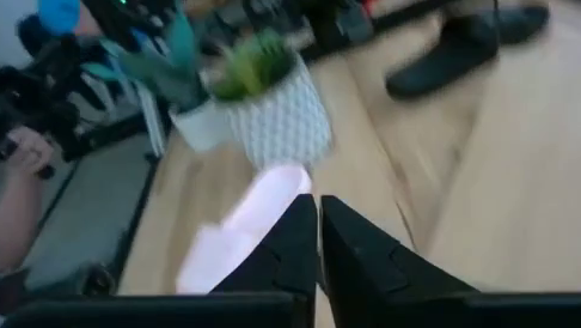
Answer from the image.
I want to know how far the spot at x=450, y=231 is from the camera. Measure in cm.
33.5

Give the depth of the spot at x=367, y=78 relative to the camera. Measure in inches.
25.7

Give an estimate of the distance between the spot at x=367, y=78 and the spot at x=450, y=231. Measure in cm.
37.6

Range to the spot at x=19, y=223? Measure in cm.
81.1

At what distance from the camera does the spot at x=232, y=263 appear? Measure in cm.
38.4

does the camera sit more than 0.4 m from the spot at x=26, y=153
yes

